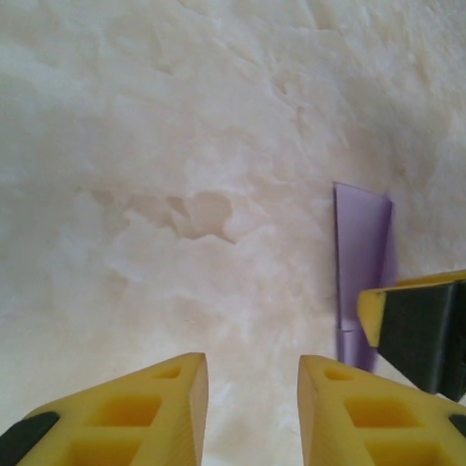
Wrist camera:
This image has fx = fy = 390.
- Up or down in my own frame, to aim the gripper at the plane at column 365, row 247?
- down
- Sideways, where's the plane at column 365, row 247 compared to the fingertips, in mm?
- 85 mm to the right
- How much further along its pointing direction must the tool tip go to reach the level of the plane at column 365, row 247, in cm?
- 19.3 cm
